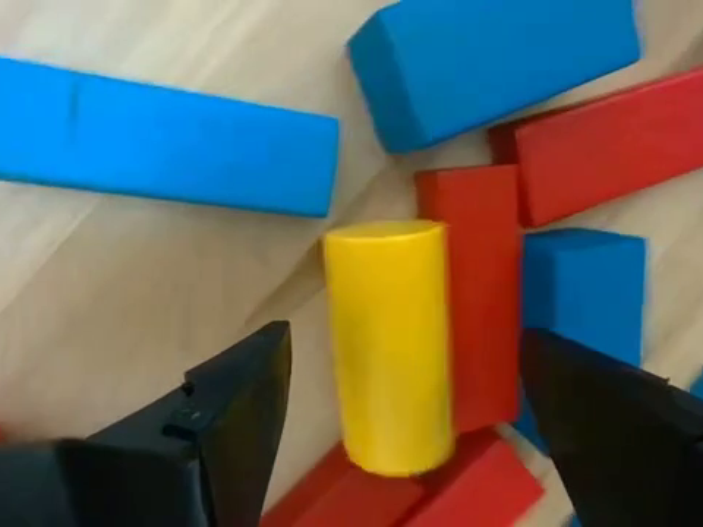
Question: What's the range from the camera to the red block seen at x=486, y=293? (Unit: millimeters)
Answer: 127 mm

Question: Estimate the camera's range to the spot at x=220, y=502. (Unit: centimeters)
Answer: 6.6 cm

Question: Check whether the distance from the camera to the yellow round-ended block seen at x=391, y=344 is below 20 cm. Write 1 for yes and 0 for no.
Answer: 1

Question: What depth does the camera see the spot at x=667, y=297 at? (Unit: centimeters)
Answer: 16.5 cm

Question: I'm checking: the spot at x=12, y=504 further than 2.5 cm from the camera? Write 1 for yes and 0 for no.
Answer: 1

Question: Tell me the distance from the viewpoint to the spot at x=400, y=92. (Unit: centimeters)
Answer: 10.3 cm

